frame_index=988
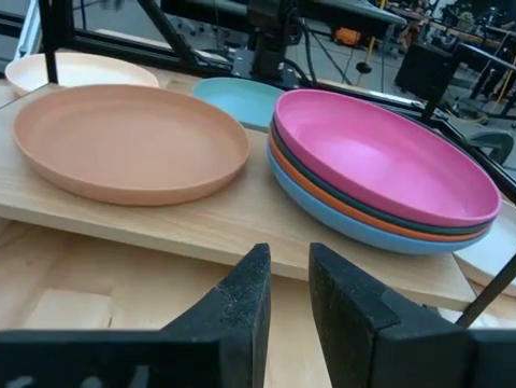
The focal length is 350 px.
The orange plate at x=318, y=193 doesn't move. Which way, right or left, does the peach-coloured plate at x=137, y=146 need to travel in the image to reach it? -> right
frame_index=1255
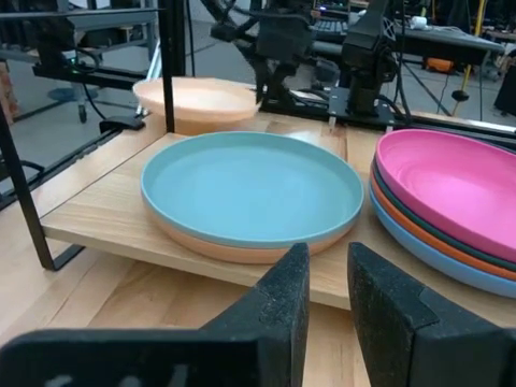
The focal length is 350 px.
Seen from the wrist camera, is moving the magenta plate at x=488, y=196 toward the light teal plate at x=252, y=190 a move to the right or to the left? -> left
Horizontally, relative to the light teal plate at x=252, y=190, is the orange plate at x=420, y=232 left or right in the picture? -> right
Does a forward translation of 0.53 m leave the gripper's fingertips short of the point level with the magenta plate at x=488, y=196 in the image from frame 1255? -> no
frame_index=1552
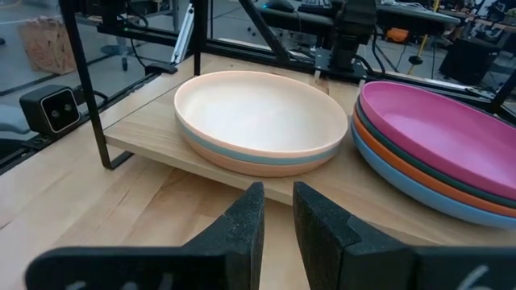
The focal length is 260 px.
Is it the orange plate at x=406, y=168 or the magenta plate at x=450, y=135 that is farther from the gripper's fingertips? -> the magenta plate
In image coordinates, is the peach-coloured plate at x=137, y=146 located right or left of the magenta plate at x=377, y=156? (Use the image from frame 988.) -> left
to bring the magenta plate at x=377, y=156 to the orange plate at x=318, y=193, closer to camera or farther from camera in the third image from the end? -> closer
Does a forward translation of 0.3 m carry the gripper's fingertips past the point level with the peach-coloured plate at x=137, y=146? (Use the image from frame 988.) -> yes
